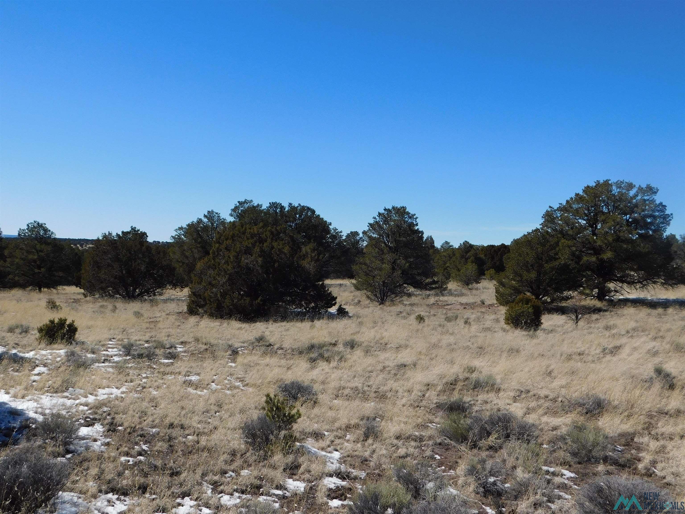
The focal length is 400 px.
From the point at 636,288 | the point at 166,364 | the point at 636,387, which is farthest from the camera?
the point at 636,288

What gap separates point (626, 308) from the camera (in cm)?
2480

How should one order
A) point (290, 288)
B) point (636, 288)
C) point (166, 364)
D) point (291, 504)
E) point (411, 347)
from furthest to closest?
point (636, 288)
point (290, 288)
point (411, 347)
point (166, 364)
point (291, 504)

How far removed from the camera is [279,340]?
14922mm

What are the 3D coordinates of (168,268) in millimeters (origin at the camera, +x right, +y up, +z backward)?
(-13053, -830, -30000)

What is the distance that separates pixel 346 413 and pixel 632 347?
1157cm

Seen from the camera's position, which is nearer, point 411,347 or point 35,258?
point 411,347

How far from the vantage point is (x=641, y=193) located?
89.5ft

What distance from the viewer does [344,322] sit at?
18984 millimetres

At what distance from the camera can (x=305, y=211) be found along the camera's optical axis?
122 feet

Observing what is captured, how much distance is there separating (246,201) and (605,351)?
31.3m

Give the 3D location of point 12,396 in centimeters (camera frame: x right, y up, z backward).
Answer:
(-569, -241, -688)

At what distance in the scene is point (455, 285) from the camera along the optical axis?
48.9 meters

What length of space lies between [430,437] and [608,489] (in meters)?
2.88

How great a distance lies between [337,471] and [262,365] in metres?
5.84

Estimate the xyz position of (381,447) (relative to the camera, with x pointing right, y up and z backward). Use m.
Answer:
(0.61, -2.96, -6.21)

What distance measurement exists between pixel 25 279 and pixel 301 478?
39.5m

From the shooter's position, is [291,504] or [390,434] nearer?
[291,504]

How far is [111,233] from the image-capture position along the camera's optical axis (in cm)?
2892

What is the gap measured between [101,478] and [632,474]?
6.93 m

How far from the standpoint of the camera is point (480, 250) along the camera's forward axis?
57344 mm

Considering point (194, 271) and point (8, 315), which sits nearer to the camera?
point (8, 315)

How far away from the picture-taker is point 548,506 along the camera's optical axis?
462cm
